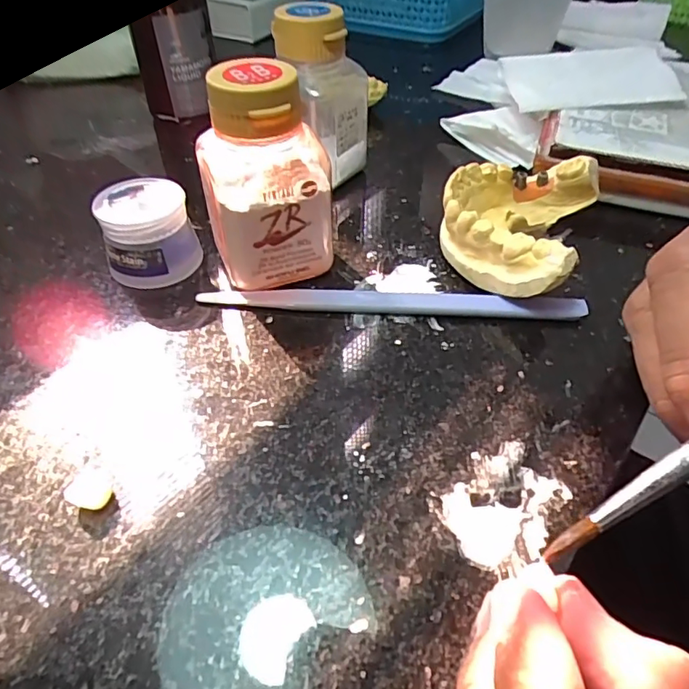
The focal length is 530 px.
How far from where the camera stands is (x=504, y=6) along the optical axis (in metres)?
0.347

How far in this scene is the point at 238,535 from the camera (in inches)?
5.31

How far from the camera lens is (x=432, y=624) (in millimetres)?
121

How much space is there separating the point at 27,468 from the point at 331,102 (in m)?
0.224

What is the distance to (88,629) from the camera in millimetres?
119

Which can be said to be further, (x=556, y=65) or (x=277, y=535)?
(x=556, y=65)

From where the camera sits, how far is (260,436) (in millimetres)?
157

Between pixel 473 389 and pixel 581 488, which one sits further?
pixel 473 389

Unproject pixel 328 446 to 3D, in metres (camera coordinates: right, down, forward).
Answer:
(-0.005, 0.030, 0.154)

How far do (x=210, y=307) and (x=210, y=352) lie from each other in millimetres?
23

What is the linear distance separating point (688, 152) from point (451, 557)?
215mm

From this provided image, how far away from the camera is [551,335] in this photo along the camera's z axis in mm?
188

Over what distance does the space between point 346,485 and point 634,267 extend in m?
0.153

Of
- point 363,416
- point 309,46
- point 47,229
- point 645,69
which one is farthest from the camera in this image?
point 47,229

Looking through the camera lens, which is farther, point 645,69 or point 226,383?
point 645,69

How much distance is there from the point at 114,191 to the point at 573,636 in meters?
0.199

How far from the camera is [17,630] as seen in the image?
119 mm

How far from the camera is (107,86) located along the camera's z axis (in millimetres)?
364

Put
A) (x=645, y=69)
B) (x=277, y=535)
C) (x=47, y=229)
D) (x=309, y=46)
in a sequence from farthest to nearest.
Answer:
1. (x=47, y=229)
2. (x=645, y=69)
3. (x=309, y=46)
4. (x=277, y=535)

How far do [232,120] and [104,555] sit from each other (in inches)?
5.04

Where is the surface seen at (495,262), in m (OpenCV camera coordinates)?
(0.055, -0.030, 0.192)

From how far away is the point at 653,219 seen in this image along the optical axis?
0.782 ft

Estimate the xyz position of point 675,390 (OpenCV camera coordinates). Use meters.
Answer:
(0.078, 0.011, 0.126)
